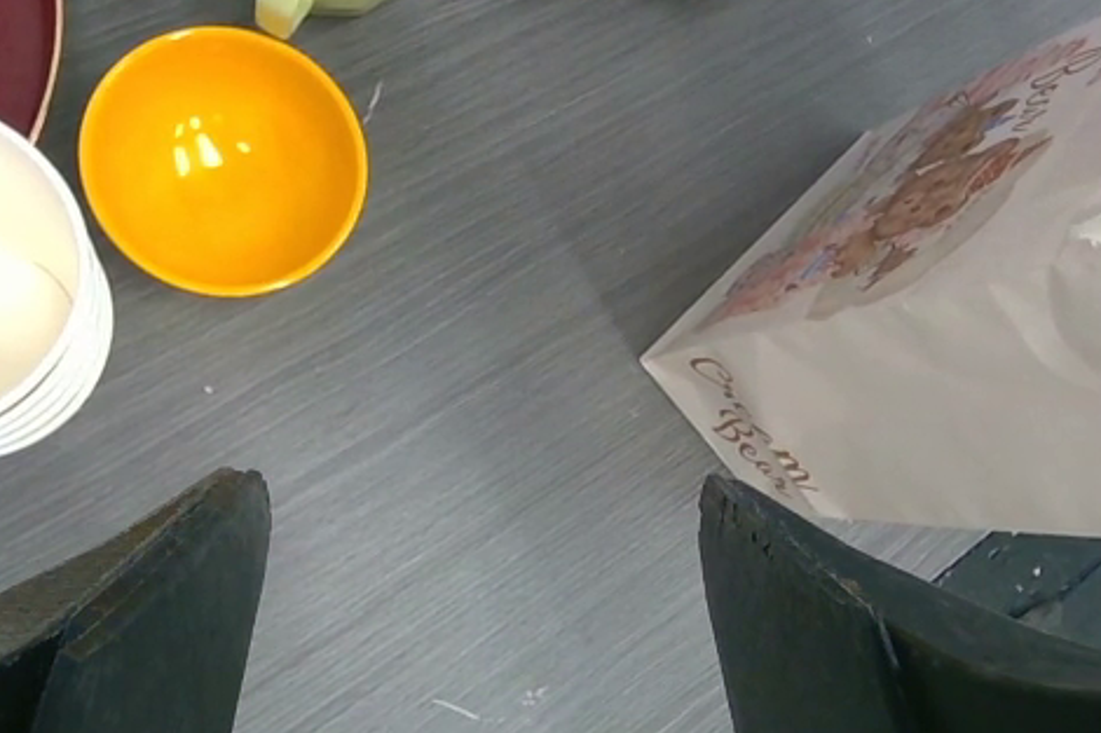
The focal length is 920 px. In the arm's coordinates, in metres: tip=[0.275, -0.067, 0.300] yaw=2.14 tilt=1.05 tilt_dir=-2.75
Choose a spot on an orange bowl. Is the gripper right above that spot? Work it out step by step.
Orange bowl: at (221, 148)
Going straight down, the gripper lands at: (307, 503)
Error right in the image ≈ -0.044 m
Error up in the image ≈ 0.154 m
Image right, in the arm's axes = (cos(yaw), sin(yaw)) = (cos(2.14), sin(2.14)) = (-0.539, 0.842)
Image up, in the arm's axes = (-sin(yaw), cos(yaw)) = (-0.842, -0.539)
Move = error right × image right + error up × image up = -0.044 × (-0.539, 0.842) + 0.154 × (-0.842, -0.539) = (-0.106, -0.120) m
Target = tip + move = (0.275, -0.067) + (-0.106, -0.120) = (0.169, -0.187) m
Length of the move = √((-0.106)² + (-0.120)²) = 0.160 m
Lined up (within 0.02 m)? 0.160 ≥ 0.02, so no
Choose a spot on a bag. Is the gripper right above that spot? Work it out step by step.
Bag: at (975, 338)
Going straight down, the gripper lands at: (307, 503)
Error right in the image ≈ 0.190 m
Error up in the image ≈ 0.050 m
Image right, in the arm's axes = (cos(yaw), sin(yaw)) = (cos(2.14), sin(2.14)) = (-0.539, 0.842)
Image up, in the arm's axes = (-sin(yaw), cos(yaw)) = (-0.842, -0.539)
Move = error right × image right + error up × image up = 0.190 × (-0.539, 0.842) + 0.050 × (-0.842, -0.539) = (-0.145, 0.133) m
Target = tip + move = (0.275, -0.067) + (-0.145, 0.133) = (0.130, 0.066) m
Length of the move = √((-0.145)² + 0.133²) = 0.197 m
Lined up (within 0.02 m)? 0.197 ≥ 0.02, so no
